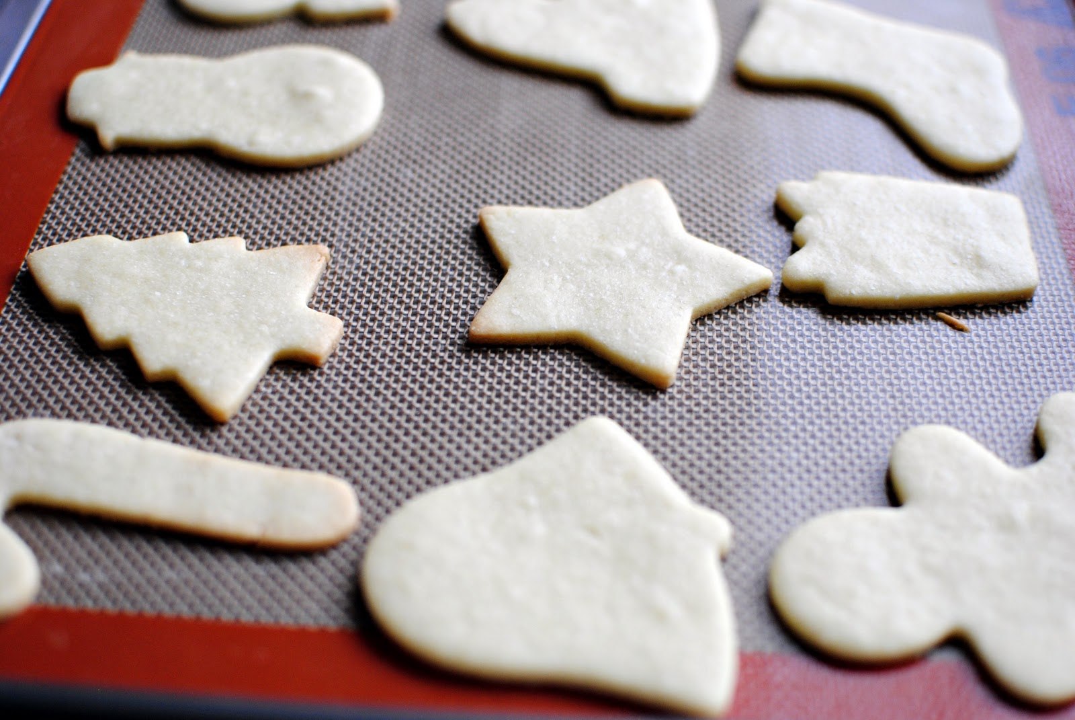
> Exceeds 0.05 m in width: the cut-out cookie dough shape at column 564, row 576? Write 1 for yes and 0 for no.
1
> What's the camera depth reading for the cut-out cookie dough shape at column 564, row 576?
Approximately 0.272 m.
